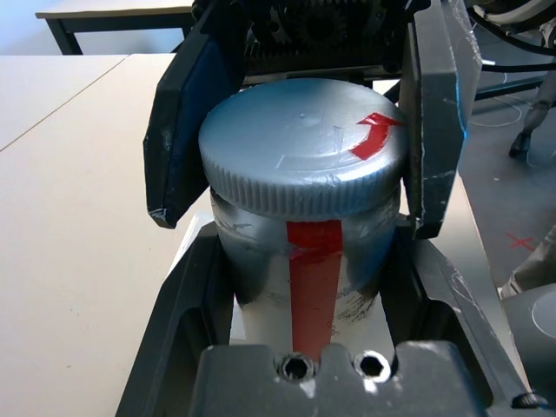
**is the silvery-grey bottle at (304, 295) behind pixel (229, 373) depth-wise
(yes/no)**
Yes.

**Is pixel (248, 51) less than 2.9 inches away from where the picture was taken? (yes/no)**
No.

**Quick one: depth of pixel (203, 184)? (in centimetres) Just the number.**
10.8

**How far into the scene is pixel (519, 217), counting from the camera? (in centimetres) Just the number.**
124.8

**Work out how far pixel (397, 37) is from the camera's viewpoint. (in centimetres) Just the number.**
12.4

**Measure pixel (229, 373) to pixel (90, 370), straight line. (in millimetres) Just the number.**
232

